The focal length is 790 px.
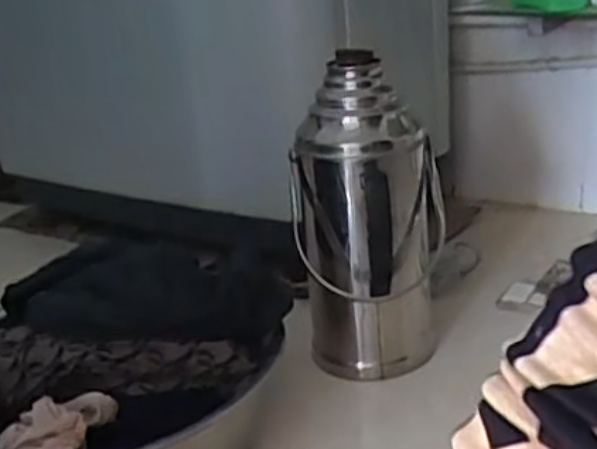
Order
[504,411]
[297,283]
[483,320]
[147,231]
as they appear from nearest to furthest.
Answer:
[504,411]
[483,320]
[297,283]
[147,231]

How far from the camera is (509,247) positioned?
1283 millimetres

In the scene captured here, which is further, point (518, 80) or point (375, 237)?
point (518, 80)

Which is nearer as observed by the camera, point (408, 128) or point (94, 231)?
point (408, 128)

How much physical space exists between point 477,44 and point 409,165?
1.862 ft

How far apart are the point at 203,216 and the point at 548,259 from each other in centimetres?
54.3

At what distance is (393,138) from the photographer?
0.869m

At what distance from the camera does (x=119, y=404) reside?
2.511 feet

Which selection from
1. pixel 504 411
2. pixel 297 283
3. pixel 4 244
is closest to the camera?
pixel 504 411

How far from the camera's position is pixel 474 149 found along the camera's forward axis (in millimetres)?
1439

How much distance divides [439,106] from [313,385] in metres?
0.620

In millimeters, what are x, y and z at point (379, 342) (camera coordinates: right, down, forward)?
(98, 141, 954)

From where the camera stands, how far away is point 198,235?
1300 mm

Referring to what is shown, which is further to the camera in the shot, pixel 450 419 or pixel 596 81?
pixel 596 81

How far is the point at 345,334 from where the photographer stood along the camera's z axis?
1.012 meters

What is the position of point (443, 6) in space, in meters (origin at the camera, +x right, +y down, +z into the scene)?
(0.346, -0.521, 1.875)

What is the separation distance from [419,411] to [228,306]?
285mm

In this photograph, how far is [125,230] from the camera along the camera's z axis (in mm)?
1407

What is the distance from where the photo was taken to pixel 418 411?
0.924 meters

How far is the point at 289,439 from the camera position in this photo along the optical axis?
88.6 cm

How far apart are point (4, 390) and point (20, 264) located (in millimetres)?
814

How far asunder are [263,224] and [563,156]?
0.585 metres

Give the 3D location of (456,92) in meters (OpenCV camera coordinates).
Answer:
(0.288, -0.240, 1.430)
